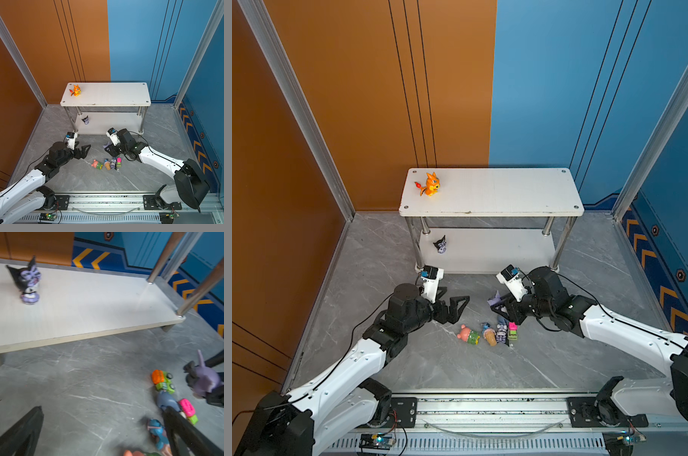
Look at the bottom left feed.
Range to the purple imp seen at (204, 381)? 145 mm
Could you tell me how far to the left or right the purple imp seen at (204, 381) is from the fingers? right 118 mm
